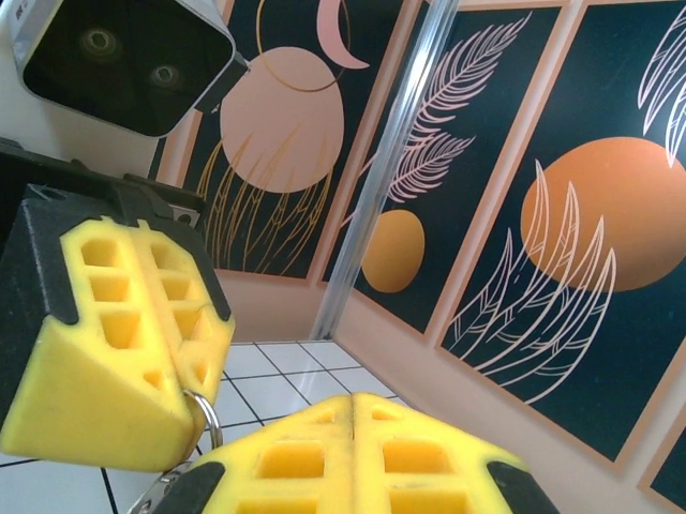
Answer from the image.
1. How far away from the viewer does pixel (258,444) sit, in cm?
Close to 6.9 centimeters.
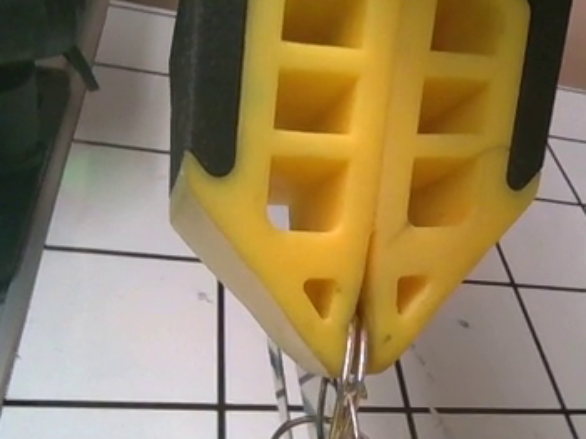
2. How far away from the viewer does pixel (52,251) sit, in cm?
Close to 38.4 centimeters.
